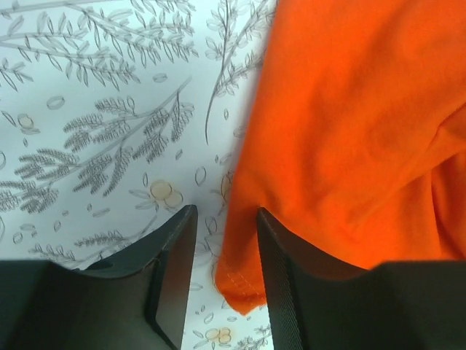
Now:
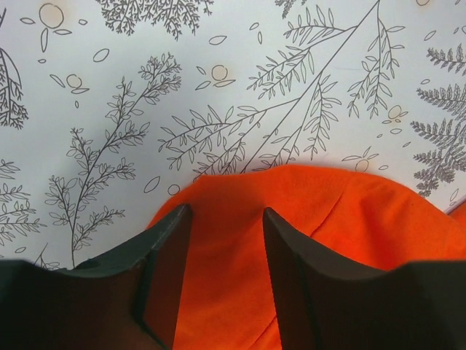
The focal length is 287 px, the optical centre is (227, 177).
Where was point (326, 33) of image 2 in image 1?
out of view
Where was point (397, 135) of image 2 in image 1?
out of view
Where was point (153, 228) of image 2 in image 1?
on the gripper
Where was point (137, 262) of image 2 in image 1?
on the gripper
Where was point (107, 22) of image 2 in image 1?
out of view
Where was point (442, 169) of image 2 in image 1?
out of view
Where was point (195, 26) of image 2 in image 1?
out of view
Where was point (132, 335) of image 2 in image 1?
on the gripper
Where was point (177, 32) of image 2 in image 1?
out of view
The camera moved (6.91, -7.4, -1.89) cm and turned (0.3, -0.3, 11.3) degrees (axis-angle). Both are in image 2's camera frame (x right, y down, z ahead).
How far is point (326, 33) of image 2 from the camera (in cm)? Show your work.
Same point in image 1: out of view, so can't triangulate
Estimated depth ≈ 13.6 cm
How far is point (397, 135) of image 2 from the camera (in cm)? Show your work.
Same point in image 1: out of view, so can't triangulate
Estimated depth ≈ 16.1 cm
